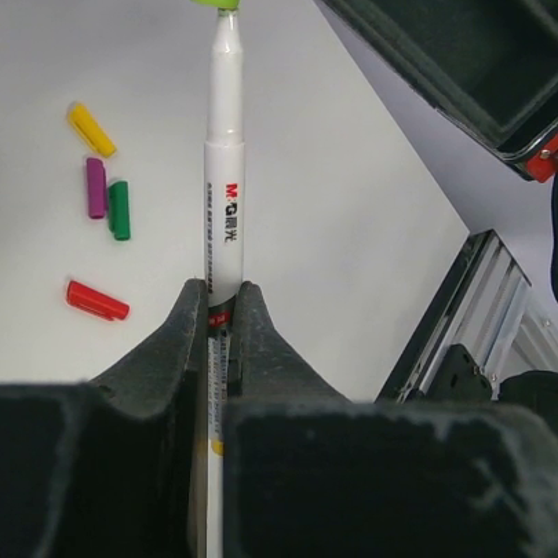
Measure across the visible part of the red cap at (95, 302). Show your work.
Real size ≈ 4.2 cm
Edges: (66, 290), (126, 316)
Size in the image = √((126 − 66)² + (316 − 290)²) = 65 px
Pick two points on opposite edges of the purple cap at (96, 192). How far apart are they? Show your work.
Real size ≈ 4.3 cm
Edges: (95, 157), (98, 218)
Size in the image = √((98 − 95)² + (218 − 157)²) = 61 px
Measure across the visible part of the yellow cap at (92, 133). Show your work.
Real size ≈ 4.2 cm
Edges: (71, 108), (111, 156)
Size in the image = √((111 − 71)² + (156 − 108)²) = 62 px
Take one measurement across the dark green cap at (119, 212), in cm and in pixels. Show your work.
Real size ≈ 4.2 cm
Edges: (119, 181), (119, 240)
Size in the image = 240 − 181 = 59 px
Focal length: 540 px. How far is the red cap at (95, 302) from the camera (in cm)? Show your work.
Distance = focal length × real size ÷ size in the image = 540 × 4.2 ÷ 65 = 34.9 cm
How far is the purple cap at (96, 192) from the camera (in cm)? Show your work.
Distance = focal length × real size ÷ size in the image = 540 × 4.3 ÷ 61 = 38.1 cm
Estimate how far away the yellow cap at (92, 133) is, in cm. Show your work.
Distance = focal length × real size ÷ size in the image = 540 × 4.2 ÷ 62 = 36.6 cm
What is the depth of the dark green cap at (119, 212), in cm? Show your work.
Distance = focal length × real size ÷ size in the image = 540 × 4.2 ÷ 59 = 38.4 cm
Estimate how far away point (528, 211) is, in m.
0.650
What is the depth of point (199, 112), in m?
0.453
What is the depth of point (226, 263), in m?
0.132
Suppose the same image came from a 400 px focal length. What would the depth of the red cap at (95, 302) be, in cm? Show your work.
Distance = focal length × real size ÷ size in the image = 400 × 4.2 ÷ 65 = 25.8 cm
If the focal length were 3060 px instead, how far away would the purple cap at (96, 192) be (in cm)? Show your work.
Distance = focal length × real size ÷ size in the image = 3060 × 4.3 ÷ 61 = 215.7 cm
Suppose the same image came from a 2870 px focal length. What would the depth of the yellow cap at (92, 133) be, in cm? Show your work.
Distance = focal length × real size ÷ size in the image = 2870 × 4.2 ÷ 62 = 194.4 cm
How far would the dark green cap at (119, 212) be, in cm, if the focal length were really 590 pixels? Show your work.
Distance = focal length × real size ÷ size in the image = 590 × 4.2 ÷ 59 = 42.0 cm
